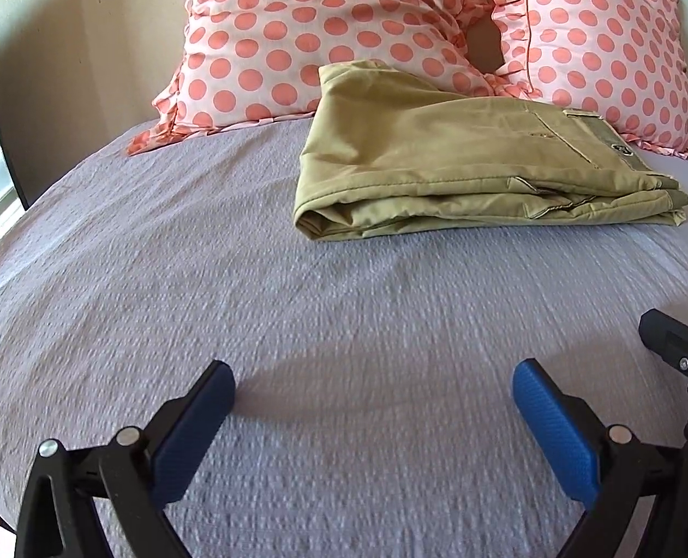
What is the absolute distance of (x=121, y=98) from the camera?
1.576 feet

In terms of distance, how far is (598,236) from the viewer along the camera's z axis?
0.17 m

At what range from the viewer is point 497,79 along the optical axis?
386mm

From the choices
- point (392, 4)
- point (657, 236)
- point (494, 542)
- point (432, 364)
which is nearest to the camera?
point (494, 542)

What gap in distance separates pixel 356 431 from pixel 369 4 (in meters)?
0.44

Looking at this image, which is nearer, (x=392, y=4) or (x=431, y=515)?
(x=431, y=515)

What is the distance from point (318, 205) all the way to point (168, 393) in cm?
10.8

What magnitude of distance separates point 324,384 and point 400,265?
2.77 inches

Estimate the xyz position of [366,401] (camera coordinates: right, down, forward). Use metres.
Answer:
(0.007, 0.042, 0.109)

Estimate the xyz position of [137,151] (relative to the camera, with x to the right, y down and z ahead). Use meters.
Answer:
(-0.249, -0.148, 0.322)

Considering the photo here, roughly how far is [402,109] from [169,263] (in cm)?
23.0

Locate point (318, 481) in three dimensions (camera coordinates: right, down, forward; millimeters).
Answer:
(-9, 62, 89)

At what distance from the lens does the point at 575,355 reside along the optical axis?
112 millimetres

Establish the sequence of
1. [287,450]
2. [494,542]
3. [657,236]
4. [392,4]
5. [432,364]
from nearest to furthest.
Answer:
1. [494,542]
2. [287,450]
3. [432,364]
4. [657,236]
5. [392,4]

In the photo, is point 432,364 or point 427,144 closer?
point 432,364

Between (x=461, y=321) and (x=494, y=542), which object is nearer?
(x=494, y=542)

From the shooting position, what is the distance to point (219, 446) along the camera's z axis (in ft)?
0.32

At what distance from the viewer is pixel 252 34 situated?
0.991ft

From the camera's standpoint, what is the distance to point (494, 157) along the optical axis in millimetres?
187

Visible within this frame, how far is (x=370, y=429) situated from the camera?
0.10 m

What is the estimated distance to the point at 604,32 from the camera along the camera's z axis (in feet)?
0.81

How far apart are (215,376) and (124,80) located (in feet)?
2.19

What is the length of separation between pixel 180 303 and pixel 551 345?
167 mm
